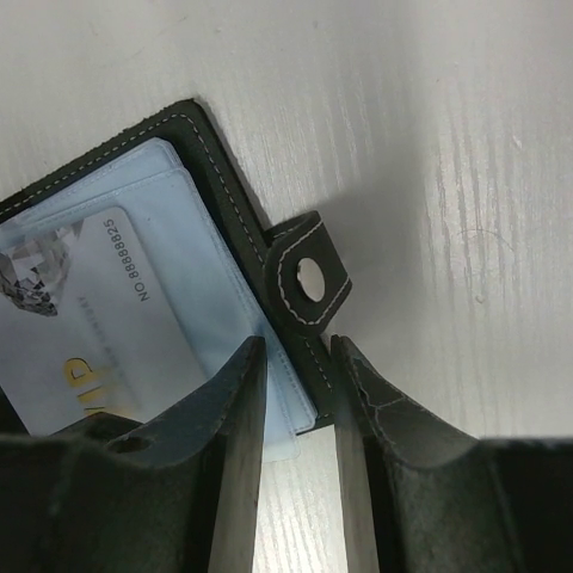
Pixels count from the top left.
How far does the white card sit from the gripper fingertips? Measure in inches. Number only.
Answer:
2.8
